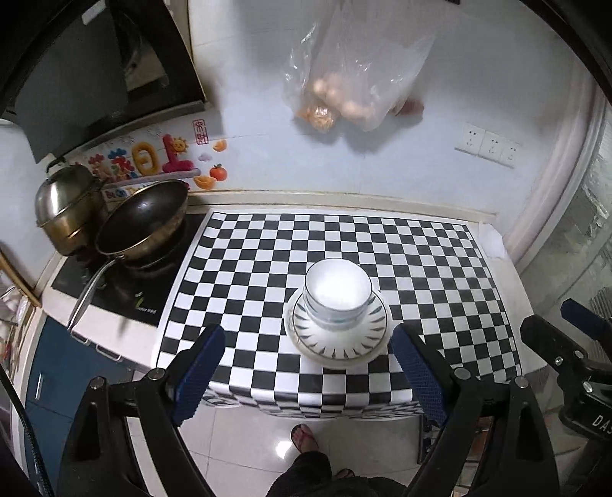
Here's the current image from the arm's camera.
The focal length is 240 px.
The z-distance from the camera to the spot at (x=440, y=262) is 57cm.
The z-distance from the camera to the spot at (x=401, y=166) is 60cm.
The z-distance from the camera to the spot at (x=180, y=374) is 7cm.
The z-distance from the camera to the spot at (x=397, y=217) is 69cm.
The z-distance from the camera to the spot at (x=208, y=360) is 9cm.
